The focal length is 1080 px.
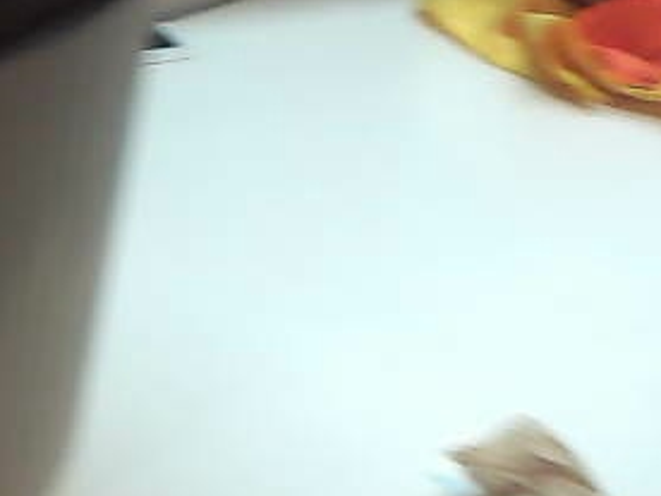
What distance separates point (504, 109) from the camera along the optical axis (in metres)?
0.76

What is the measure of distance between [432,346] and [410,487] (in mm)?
99

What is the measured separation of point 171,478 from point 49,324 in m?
0.13

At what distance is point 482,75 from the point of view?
0.80 m

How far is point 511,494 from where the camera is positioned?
427 mm

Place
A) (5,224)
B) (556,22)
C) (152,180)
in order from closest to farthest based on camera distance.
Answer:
(5,224)
(152,180)
(556,22)

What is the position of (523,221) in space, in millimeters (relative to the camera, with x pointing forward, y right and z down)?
(649, 113, -15)

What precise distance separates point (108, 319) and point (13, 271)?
0.21 meters

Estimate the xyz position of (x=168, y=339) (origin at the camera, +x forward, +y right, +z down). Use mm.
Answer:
(493, -74, 41)

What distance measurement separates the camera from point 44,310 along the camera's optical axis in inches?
12.27

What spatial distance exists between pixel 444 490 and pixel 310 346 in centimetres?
9.9

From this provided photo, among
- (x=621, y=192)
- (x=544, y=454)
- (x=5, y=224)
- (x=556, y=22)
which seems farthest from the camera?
(x=556, y=22)

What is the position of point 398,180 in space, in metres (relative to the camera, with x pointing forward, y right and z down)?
(0.654, 0.040, -0.039)

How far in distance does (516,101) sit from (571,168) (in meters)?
0.08

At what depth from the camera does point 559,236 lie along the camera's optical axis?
0.65 m

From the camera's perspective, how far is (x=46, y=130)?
25.7 centimetres

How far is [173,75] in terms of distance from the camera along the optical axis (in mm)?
690

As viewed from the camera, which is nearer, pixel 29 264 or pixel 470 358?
pixel 29 264

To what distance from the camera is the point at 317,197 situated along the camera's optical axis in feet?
2.03

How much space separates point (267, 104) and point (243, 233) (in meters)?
0.14

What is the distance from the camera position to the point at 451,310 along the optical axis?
561mm

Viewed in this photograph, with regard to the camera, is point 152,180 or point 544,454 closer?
point 544,454
